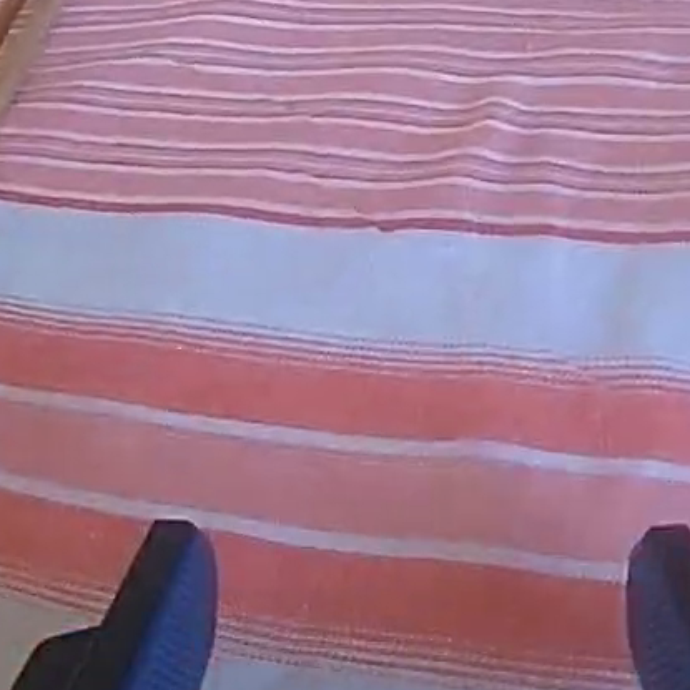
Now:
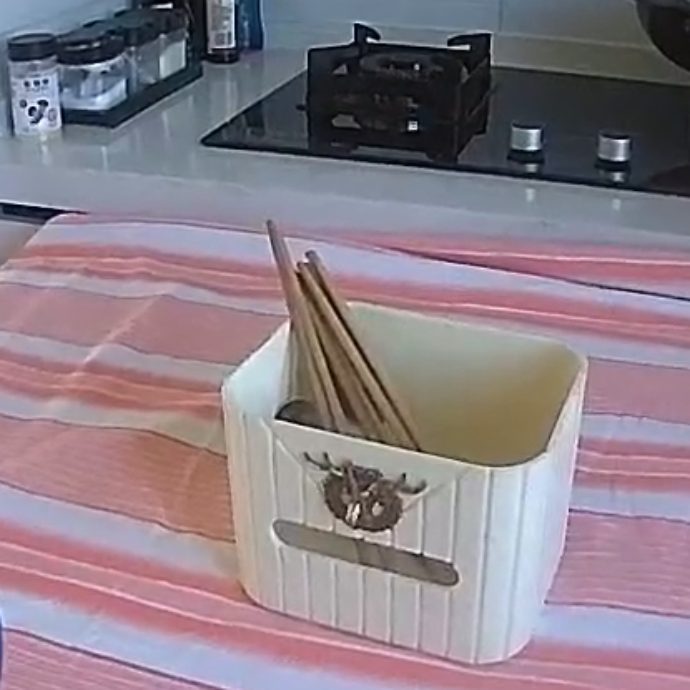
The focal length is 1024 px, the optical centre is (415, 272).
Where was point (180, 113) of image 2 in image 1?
out of view
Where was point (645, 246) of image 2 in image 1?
out of view
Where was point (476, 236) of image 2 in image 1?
out of view
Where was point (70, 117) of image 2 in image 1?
out of view
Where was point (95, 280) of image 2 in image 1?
out of view
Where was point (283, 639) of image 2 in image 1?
out of view
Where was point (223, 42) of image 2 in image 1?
out of view
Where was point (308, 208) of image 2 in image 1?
out of view
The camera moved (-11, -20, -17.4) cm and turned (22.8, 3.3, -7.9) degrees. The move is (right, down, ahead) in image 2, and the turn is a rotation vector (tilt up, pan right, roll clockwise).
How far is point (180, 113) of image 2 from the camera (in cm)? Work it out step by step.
Match in image 1: out of view, so can't triangulate
Depth by eye ≈ 115.6 cm
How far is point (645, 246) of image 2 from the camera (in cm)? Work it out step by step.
Match in image 1: out of view, so can't triangulate
Depth by eye ≈ 84.6 cm
